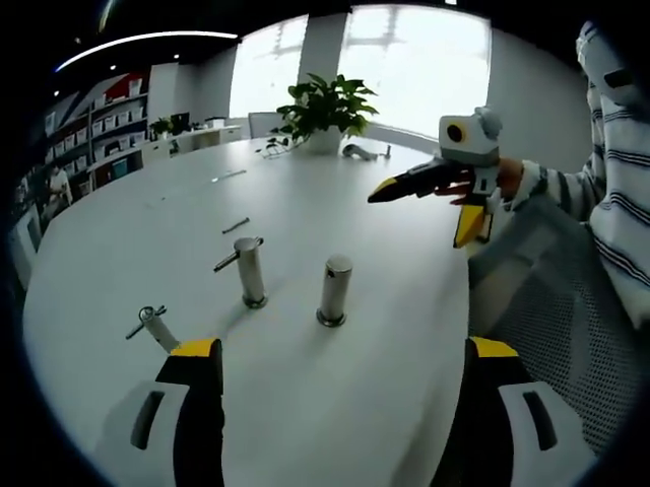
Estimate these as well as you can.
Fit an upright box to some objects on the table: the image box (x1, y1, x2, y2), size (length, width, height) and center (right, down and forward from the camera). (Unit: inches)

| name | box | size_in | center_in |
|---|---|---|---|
| metal cylinder pin | [234, 237, 267, 308] | [0.8, 0.6, 2.6] | [-2.5, 1.1, 7.0] |
| metal cylinder pin | [316, 255, 352, 328] | [0.8, 0.8, 2.5] | [0.3, 1.7, 6.7] |

